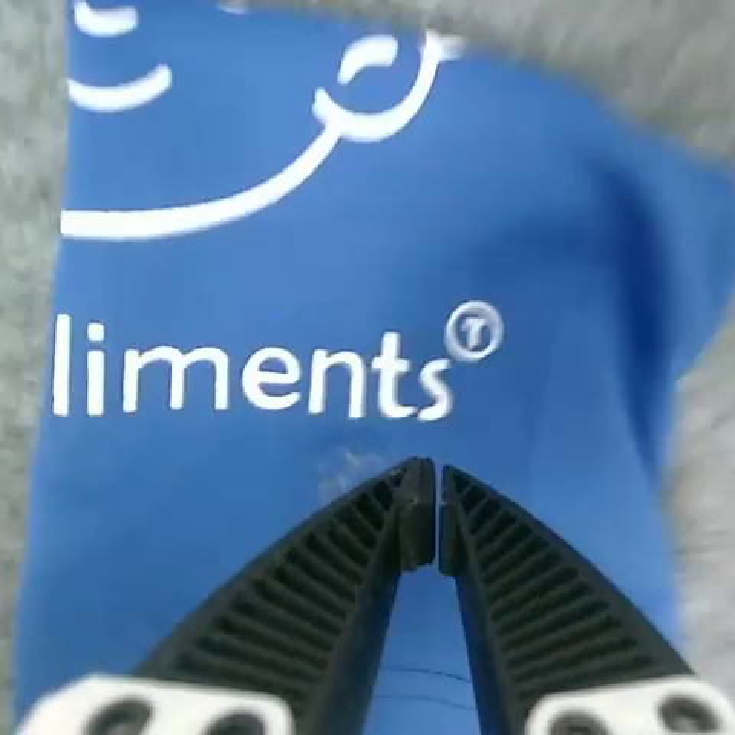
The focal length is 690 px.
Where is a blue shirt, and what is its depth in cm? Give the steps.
Pixel: (359, 231)
Opposite edges: (52, 354), (671, 407)
Span in pixels = √((671 - 52)² + (407 - 354)²) = 621 px
Real span ≈ 14.3 cm
Depth = focal length · real span / span in pixels = 690 · 14.3 / 621 = 15.9 cm
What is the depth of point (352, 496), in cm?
11.7
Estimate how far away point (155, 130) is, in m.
0.141
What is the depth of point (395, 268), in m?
0.154
